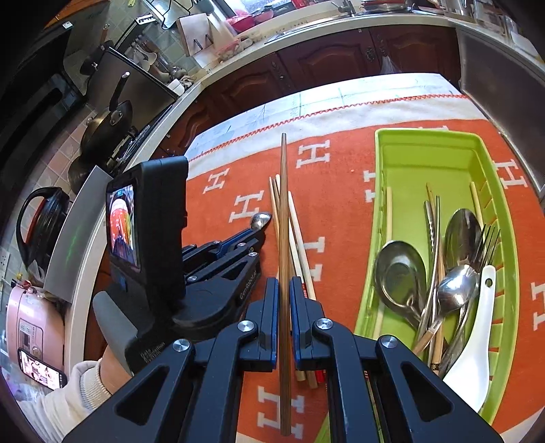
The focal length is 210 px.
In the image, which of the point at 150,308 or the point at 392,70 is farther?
the point at 392,70

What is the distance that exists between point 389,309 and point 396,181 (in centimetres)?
12.9

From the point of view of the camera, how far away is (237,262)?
15.4 cm

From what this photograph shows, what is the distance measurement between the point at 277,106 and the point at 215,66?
2.694 feet

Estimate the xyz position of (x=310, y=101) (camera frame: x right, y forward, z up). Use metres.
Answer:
(0.058, 0.353, 0.264)

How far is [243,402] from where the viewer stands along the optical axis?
5.90 inches

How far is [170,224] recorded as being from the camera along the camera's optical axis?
0.307 ft

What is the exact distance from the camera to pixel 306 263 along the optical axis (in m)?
0.191

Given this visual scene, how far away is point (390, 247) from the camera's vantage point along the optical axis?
119 mm

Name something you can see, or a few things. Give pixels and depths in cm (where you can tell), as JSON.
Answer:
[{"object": "long dark wooden chopstick", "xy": [284, 259]}, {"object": "spoon bowl", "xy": [260, 219], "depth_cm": 23.4}, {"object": "fork", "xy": [487, 242]}, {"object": "white ceramic spoon", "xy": [477, 340]}]

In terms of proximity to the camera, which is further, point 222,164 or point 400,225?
point 222,164

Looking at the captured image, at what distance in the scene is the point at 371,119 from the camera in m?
0.251

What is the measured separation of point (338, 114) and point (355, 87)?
118 millimetres

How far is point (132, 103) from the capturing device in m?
0.644

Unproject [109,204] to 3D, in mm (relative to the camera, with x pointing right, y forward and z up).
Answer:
(-120, 108, 20)

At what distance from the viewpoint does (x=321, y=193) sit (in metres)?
0.227

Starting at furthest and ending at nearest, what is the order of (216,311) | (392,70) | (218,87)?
(218,87), (392,70), (216,311)

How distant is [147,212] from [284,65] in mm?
838
